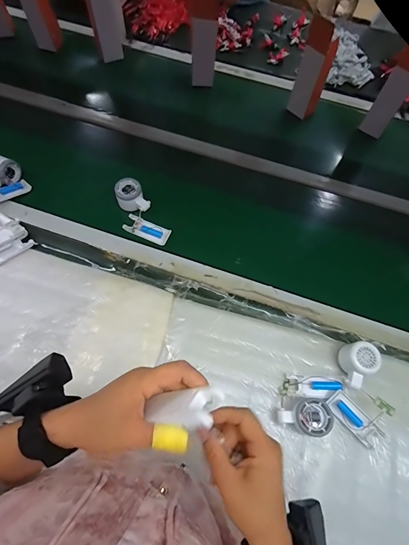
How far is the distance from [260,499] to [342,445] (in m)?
0.302

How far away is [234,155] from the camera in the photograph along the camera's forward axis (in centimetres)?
81.8

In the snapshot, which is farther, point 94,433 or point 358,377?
point 358,377

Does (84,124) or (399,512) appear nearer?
(399,512)

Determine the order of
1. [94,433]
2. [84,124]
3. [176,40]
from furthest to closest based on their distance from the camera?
[176,40]
[84,124]
[94,433]

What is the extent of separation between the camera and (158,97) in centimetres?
109.1

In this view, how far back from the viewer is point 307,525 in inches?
12.27

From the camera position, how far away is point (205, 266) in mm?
665

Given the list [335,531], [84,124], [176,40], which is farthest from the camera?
[176,40]

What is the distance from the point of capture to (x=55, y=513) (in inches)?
9.64

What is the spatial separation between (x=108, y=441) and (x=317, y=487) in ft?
1.335

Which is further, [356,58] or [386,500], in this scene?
[356,58]

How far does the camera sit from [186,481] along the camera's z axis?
0.398m

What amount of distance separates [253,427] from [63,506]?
17.6 centimetres

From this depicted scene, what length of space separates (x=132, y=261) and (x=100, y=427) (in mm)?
429

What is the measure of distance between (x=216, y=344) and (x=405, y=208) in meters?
0.570

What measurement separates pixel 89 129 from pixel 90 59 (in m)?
0.232

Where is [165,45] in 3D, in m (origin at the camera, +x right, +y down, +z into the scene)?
(-0.127, -0.744, 1.003)

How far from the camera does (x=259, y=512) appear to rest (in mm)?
284

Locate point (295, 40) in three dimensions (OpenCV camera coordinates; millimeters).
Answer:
(305, -777, 1028)

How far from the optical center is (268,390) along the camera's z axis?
0.554 meters

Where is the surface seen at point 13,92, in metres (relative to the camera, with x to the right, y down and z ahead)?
(-0.521, -0.492, 0.836)

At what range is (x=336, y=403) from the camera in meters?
0.533
